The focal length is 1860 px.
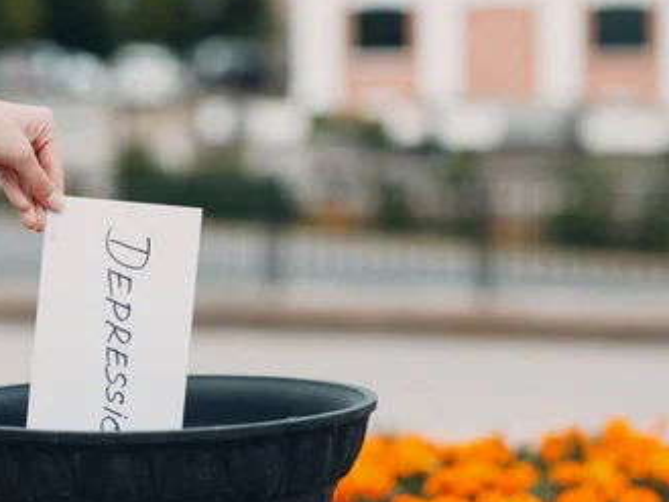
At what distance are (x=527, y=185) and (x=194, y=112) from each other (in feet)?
117

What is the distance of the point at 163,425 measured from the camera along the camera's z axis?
2.59 m

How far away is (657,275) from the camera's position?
15088 mm

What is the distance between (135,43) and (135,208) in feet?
192

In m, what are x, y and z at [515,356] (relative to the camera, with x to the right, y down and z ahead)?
(1.22, 0.72, 12.62)

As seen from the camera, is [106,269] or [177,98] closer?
[106,269]

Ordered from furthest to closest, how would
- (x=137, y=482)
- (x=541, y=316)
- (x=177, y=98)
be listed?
1. (x=177, y=98)
2. (x=541, y=316)
3. (x=137, y=482)

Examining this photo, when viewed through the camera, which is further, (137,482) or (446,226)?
(446,226)

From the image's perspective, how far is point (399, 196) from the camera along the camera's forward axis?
1698cm

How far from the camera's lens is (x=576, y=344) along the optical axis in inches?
539

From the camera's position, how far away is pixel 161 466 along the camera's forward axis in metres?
2.38

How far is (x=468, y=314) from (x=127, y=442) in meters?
11.8

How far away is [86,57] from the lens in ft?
202

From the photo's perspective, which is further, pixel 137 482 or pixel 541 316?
pixel 541 316

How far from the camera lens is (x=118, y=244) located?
2572mm

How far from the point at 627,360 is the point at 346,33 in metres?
45.7

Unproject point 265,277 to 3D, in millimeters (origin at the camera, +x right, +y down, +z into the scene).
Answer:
(-578, 221, 15513)

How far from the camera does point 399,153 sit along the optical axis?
1364 inches

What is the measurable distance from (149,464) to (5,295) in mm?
12807

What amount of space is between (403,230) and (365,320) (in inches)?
76.3

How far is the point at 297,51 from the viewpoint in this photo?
190 feet

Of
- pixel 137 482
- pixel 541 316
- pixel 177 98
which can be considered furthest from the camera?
pixel 177 98

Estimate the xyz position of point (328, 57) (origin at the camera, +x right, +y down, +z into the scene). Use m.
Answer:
(-0.19, -6.03, 57.93)
